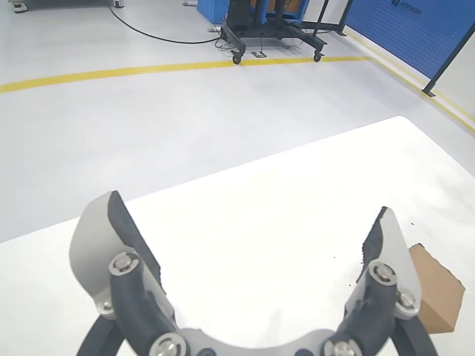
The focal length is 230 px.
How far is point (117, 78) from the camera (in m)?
1.48
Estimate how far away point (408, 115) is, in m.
2.15
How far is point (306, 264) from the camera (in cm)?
34.3
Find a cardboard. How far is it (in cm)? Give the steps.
Pixel: (443, 291)
Edge pixels: (435, 259), (445, 332)
Size in the image = √((445 - 435)² + (332 - 259)²) = 74 px
True size ≈ 9.5 cm
Depth = focal length · true size / size in the image = 230 · 9.5 / 74 = 29.5 cm
